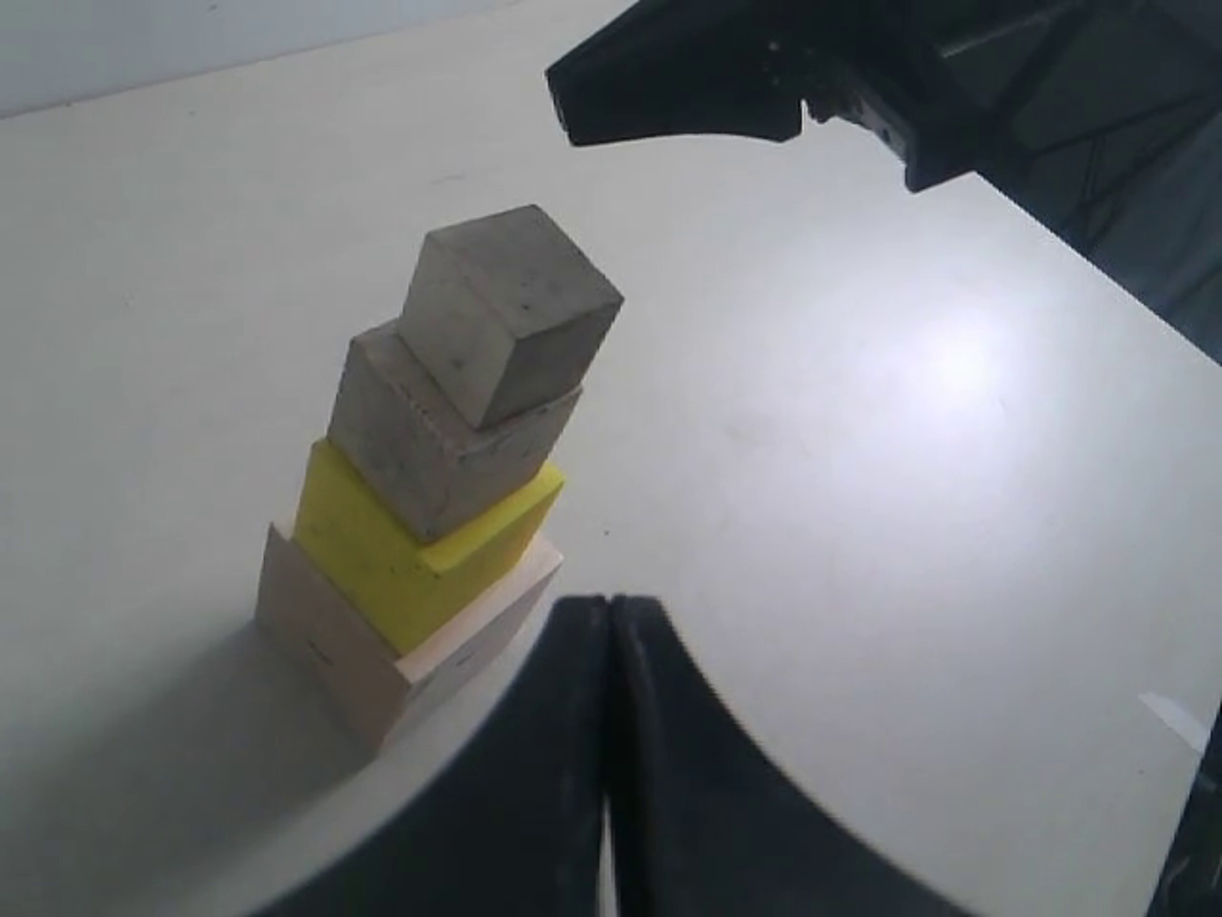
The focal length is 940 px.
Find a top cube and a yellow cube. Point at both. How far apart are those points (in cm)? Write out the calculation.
Top cube: at (506, 319), depth ≈ 23.2 cm
Yellow cube: at (409, 583), depth ≈ 29.7 cm
Gap across the image ≈ 8.5 cm
Depth gap = 29.7 − 23.2 = 6.5 cm
Total distance = √(gap across the image² + depth gap²) = √(8.5² + 6.5²) = 10.7 cm
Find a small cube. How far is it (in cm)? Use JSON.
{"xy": [434, 469], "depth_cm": 26.3}
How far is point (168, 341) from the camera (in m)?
0.464
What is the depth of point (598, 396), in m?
0.539
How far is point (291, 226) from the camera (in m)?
0.537
